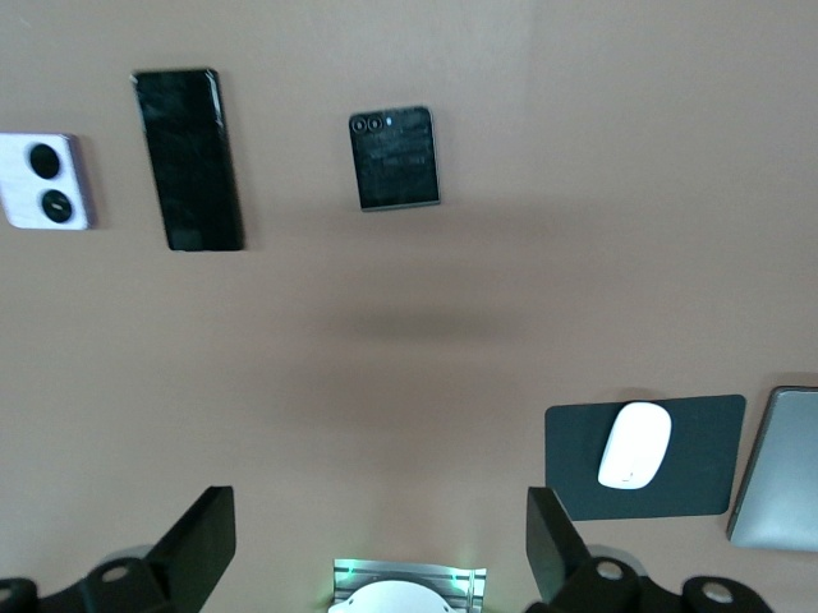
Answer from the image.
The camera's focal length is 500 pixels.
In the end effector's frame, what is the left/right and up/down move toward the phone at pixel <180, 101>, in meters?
The sideways and vertical offset from the gripper's axis to the phone at pixel <180, 101> is 0.187 m to the left and 0.218 m up.

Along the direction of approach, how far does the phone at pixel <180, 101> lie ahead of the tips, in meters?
Approximately 0.271 m.

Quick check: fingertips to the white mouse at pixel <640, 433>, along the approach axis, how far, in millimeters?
The white mouse at pixel <640, 433>: 340 mm.

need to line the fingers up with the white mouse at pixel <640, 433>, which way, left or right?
That's right.

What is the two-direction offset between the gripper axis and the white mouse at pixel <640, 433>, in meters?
You'd move 0.246 m to the right and 0.094 m down.

